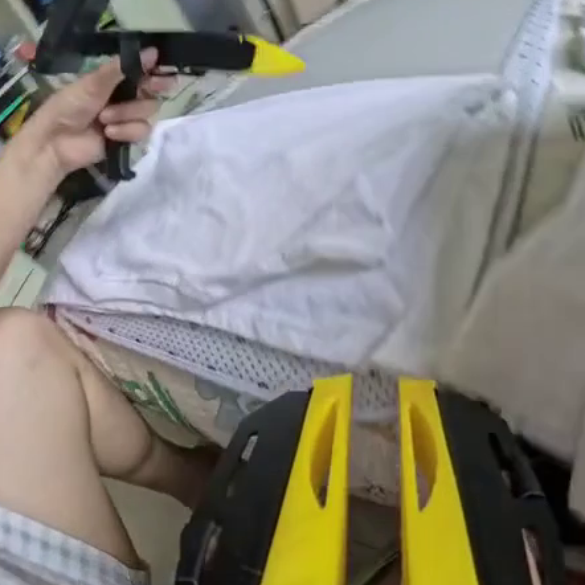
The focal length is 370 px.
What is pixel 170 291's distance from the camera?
34.6 centimetres

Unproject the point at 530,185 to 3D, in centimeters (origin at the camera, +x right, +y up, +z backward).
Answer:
(20.6, 10.8, -29.3)

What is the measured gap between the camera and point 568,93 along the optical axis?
1.201ft

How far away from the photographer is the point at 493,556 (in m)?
0.049

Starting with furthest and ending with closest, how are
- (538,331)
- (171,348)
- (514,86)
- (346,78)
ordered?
(346,78), (514,86), (171,348), (538,331)

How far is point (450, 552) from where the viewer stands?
0.171 ft

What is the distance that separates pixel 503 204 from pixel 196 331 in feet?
0.918

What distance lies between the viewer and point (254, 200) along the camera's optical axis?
1.221 feet

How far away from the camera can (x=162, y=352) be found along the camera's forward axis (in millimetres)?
315

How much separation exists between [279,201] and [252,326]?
0.130m

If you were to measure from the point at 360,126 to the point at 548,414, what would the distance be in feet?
1.219

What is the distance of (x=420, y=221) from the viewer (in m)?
0.302

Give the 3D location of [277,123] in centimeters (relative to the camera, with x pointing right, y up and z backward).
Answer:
(-2.6, 21.2, -46.2)

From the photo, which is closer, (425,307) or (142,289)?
(425,307)

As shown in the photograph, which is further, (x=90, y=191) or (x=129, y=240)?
(x=90, y=191)

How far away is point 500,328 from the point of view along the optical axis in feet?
0.550

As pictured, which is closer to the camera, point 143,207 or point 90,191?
point 143,207

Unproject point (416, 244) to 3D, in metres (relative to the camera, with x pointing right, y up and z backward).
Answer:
(0.096, 0.041, -0.289)

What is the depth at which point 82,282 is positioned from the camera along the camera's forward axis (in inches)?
17.77

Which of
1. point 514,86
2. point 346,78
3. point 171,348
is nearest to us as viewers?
point 171,348

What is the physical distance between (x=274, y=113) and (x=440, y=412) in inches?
19.09

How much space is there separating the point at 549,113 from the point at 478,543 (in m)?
0.472

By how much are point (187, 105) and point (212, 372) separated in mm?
2718
